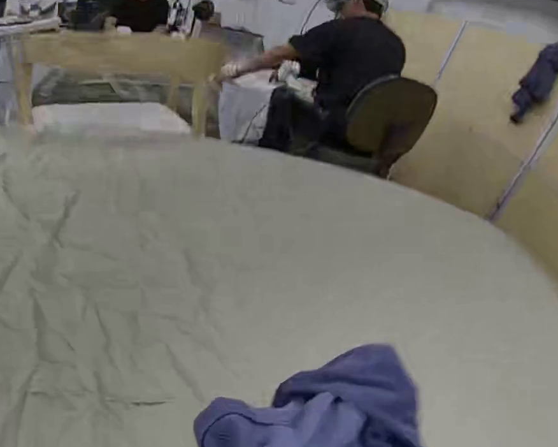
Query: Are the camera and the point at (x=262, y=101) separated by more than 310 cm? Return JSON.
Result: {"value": false}
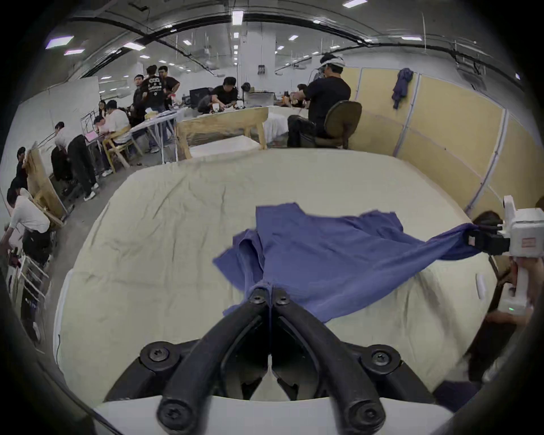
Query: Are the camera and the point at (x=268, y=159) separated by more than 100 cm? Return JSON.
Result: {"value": false}
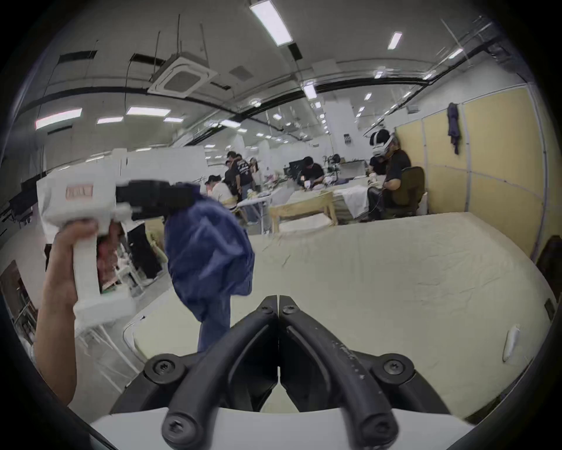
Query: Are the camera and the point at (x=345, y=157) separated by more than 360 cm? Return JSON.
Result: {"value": true}
